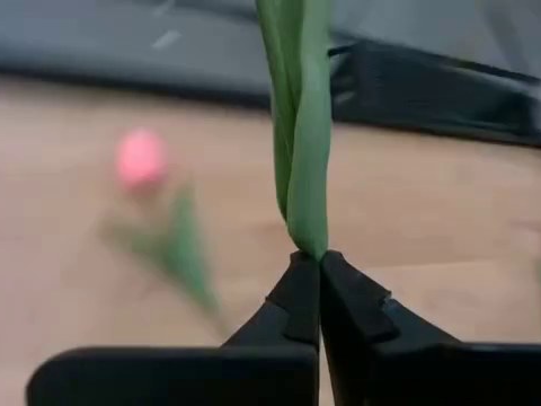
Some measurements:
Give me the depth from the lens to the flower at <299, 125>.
4.0 inches
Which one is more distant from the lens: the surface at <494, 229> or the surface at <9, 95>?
the surface at <494, 229>
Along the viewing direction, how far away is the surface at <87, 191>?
11.6 inches
